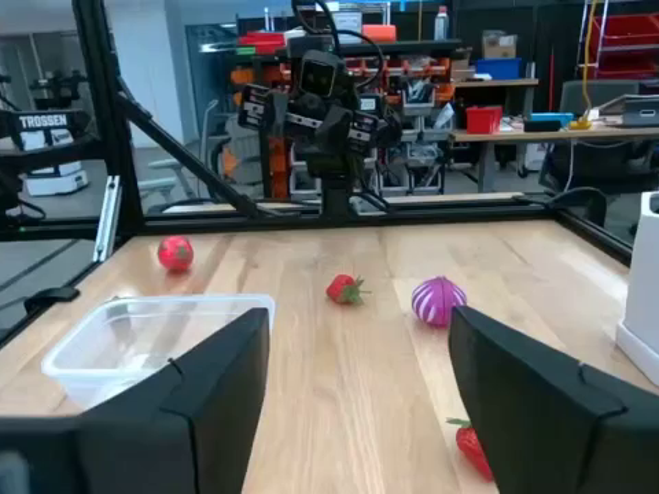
How far apart are the jaw tips and the red strawberry seen at [345, 294]? Tell me briefly.
39.0 cm from the fingertips.
